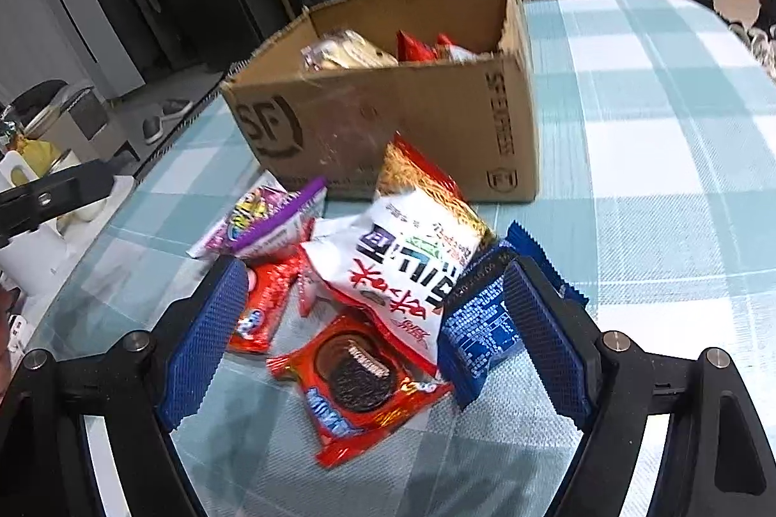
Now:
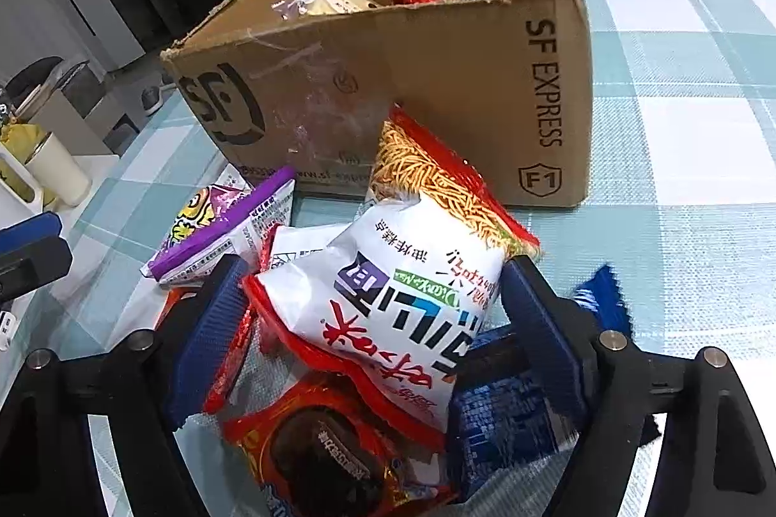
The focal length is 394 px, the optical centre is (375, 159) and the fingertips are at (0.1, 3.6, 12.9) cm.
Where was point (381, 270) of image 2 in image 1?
[390, 233]
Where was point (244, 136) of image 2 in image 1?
[284, 151]
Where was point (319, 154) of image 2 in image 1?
[344, 165]
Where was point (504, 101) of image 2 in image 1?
[473, 126]
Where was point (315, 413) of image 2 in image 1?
[346, 335]
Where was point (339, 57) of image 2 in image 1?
[365, 94]
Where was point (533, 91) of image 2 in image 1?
[492, 118]
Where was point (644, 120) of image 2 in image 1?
[587, 138]
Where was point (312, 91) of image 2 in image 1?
[343, 117]
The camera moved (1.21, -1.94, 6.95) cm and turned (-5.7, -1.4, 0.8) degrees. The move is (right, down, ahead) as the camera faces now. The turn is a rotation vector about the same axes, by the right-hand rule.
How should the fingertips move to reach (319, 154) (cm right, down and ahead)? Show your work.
Match in image 1: (344, 165)
Lens distortion: small
Corrected for the turn = (344, 165) rotated by (5.7, 1.4, -0.8) degrees = (353, 126)
Shift in x = 353 − 319 = 34 px
Pixels from centre = 353 − 375 = -22 px
Depth = (focal length × move right − pixels from centre × move ahead) ÷ shift = (394 × 1.21 − (-22) × 6.95) ÷ 34 = (476.74 − (-152.9)) ÷ 34 = 629.64 ÷ 34 = 18.5 cm
Right of the camera = (x − centre x) × depth ÷ focal length = (319 − 375) × 18.5 ÷ 394 = -2.6 cm
Down from the camera = (y − centre y) × depth ÷ focal length = (154 − 159) × 18.5 ÷ 394 = -0.2 cm
From the fingertips = (right, down, depth) − fingertips = (-2.6, -0.2, 18.5) − (0.1, 3.6, 12.9) = (-2.7, -3.8, 5.6) cm
Between the fingers? no
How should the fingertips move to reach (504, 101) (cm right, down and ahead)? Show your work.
Match in image 1: (473, 126)
Lens distortion: too large to triangulate
Estimated depth ≈ 12.8 cm
Right of the camera ≈ 4.4 cm
Down from the camera ≈ -2.0 cm
From the fingertips = (right, down, depth) − fingertips = (4.4, -2.0, 12.8) − (0.1, 3.6, 12.9) = (4.3, -5.6, -0.1) cm
Between the fingers? no
